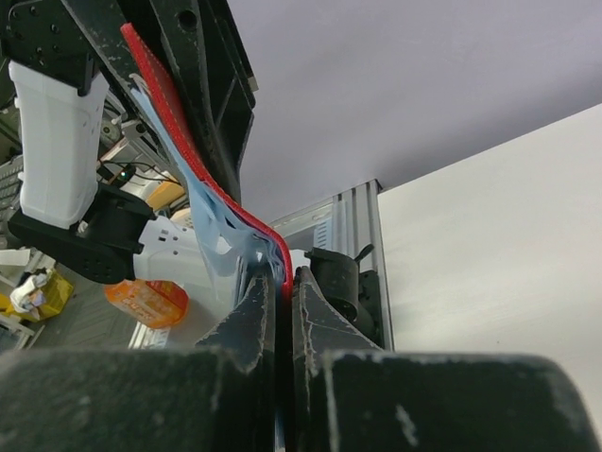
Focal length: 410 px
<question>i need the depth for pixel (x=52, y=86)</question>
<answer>294 millimeters</answer>
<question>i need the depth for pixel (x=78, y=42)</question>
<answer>261 millimeters</answer>
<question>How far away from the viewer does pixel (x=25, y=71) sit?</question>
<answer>285 millimeters</answer>
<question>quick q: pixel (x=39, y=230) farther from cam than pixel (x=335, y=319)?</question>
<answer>yep</answer>
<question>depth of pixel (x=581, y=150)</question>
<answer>560 millimeters</answer>
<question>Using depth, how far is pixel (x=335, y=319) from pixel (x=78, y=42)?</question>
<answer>266 millimeters</answer>
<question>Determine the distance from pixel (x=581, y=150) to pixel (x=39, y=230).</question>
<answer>670 millimeters</answer>
